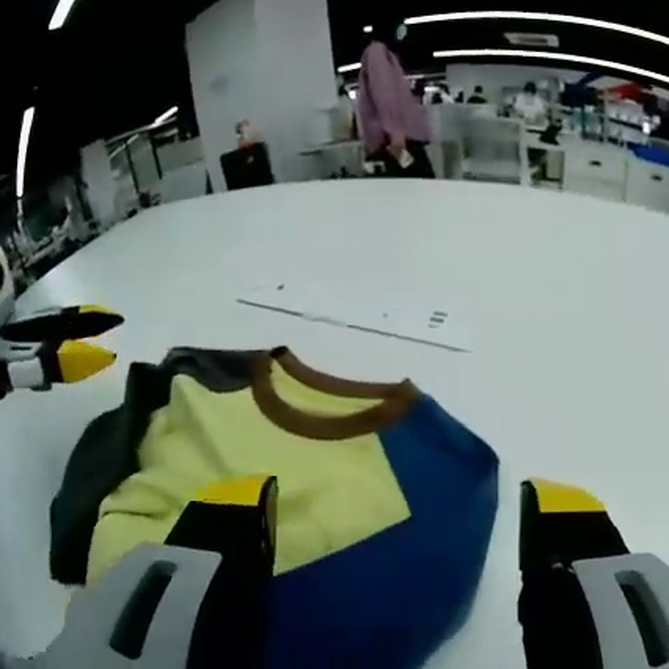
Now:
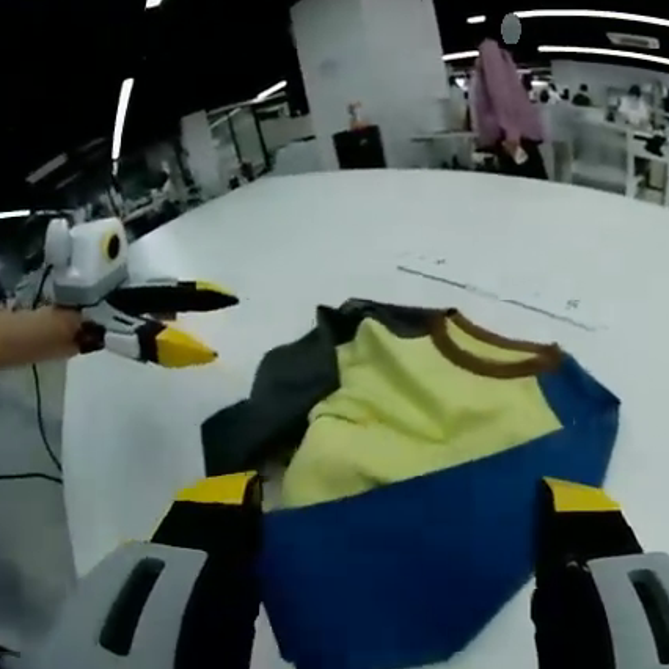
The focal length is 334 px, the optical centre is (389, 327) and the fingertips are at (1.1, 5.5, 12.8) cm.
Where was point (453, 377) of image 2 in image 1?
[273, 443]
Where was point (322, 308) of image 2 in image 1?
[135, 366]
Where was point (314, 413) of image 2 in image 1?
[102, 511]
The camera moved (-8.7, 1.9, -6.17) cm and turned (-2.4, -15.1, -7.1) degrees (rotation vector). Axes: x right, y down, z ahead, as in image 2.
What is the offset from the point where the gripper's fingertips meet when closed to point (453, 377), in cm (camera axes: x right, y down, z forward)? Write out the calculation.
Same point in image 1: (273, 443)
Lens distortion: too large to triangulate
Depth by eye: about 28.3 cm
Right of the camera = (x - centre x) * depth / focal length = (453 - 389) * 28.3 / 334 = 5.4 cm
Down from the camera = (y - centre y) * depth / focal length = (377 - 327) * 28.3 / 334 = 4.2 cm
Offset = (right, down, depth) - fingertips = (5.4, 4.2, 28.3) - (1.1, 5.5, 12.8) = (4.3, -1.3, 15.5) cm
Would the fingertips close on that exact spot? no
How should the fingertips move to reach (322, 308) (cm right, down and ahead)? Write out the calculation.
Same point in image 1: (135, 366)
Lens distortion: too large to triangulate
Depth by eye: about 34.4 cm
Right of the camera = (x - centre x) * depth / focal length = (322 - 389) * 34.4 / 334 = -6.9 cm
Down from the camera = (y - centre y) * depth / focal length = (308 - 327) * 34.4 / 334 = -2.0 cm
Offset = (right, down, depth) - fingertips = (-6.9, -2.0, 34.4) - (1.1, 5.5, 12.8) = (-8.0, -7.5, 21.6) cm
Would the fingertips close on that exact spot? no
